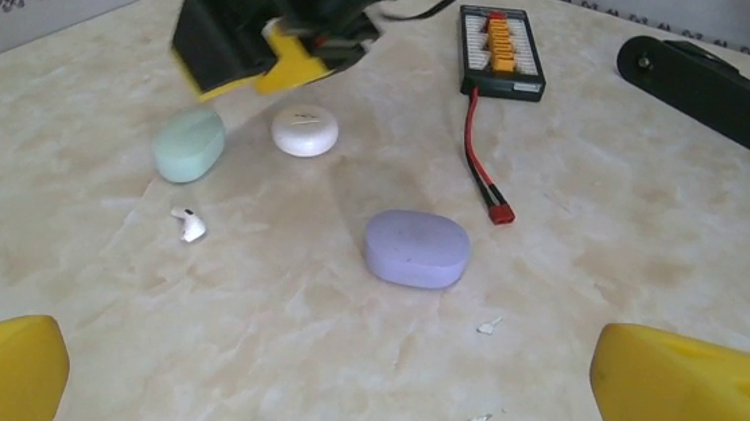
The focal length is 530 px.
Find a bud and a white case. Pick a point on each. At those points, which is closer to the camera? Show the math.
Bud: at (192, 228), depth ≈ 32.1 cm
White case: at (305, 130), depth ≈ 37.9 cm
Comparison: 32.1 < 37.9
Closer: bud
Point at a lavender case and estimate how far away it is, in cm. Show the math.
Pixel: (417, 247)
Edge pixels: (365, 243), (468, 256)
Span in pixels = sqrt((468 - 365)^2 + (256 - 243)^2) = 104 px
True span ≈ 5.7 cm
Depth = focal length * true span / span in pixels = 530 * 5.7 / 104 = 29.0 cm
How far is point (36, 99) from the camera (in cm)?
43.9
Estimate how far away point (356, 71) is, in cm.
47.9
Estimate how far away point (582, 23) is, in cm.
55.7
